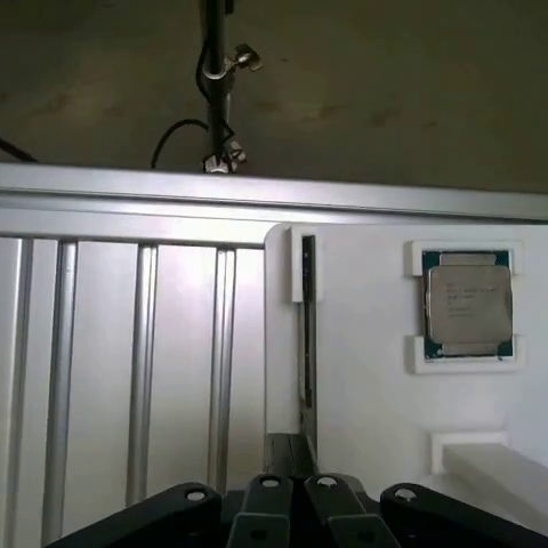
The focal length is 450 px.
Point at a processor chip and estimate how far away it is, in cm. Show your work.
Position in the image: (468, 297)
Edge pixels: (466, 252), (468, 355)
Span in the image = √((468 - 466)² + (355 - 252)²) = 103 px
Real span ≈ 5.0 cm
Distance from the camera = focal length · real span / span in the image = 450 · 5.0 / 103 = 21.8 cm
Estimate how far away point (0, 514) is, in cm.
21.5
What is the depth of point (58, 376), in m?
0.22
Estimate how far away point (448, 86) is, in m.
1.18
